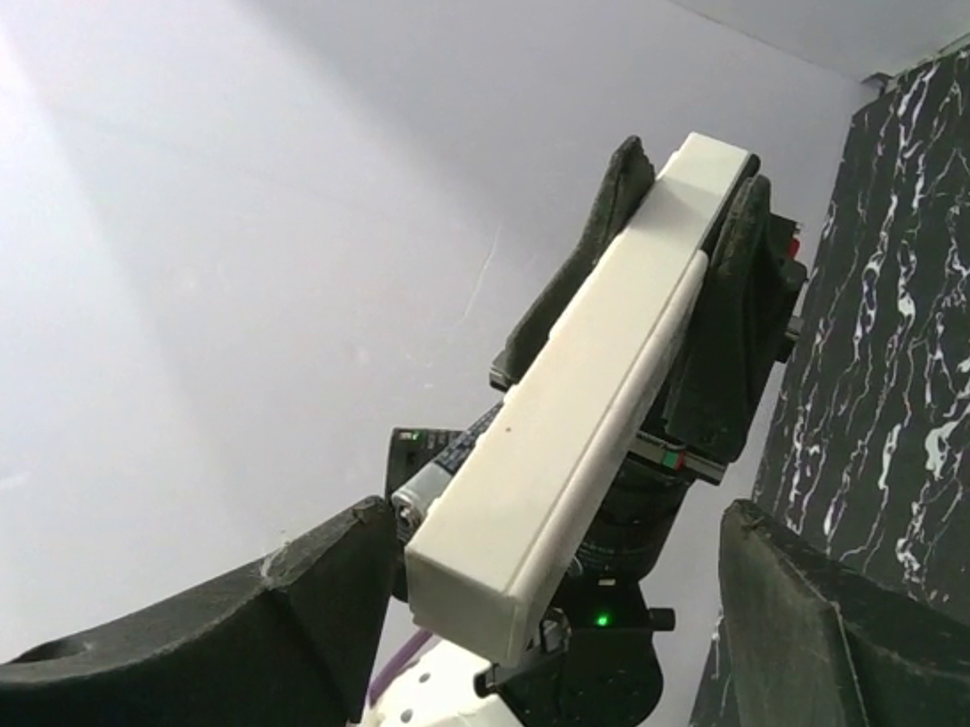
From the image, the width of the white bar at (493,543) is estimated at 2.3 centimeters.
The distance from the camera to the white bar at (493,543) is 12.4 centimeters.
